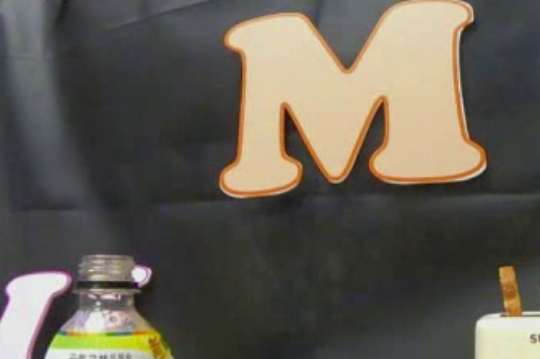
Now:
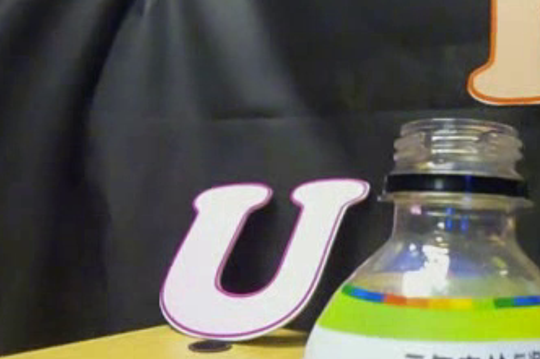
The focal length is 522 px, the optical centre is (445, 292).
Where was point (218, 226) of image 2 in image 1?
[27, 311]
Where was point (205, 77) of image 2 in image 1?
[14, 169]
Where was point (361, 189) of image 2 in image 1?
[139, 272]
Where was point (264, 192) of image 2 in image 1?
[63, 279]
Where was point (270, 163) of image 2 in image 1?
[66, 250]
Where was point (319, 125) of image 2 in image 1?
[110, 217]
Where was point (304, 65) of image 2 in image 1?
[93, 160]
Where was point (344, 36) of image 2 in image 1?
[125, 134]
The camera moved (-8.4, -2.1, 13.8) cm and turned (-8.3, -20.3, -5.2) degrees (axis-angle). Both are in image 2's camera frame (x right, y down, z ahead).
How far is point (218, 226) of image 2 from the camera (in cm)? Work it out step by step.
In image 1: (27, 311)
Lens distortion: too large to triangulate
Estimated depth ~ 83.2 cm
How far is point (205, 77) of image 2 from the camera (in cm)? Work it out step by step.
In image 1: (14, 169)
Lens distortion: too large to triangulate
Estimated depth ~ 82.7 cm
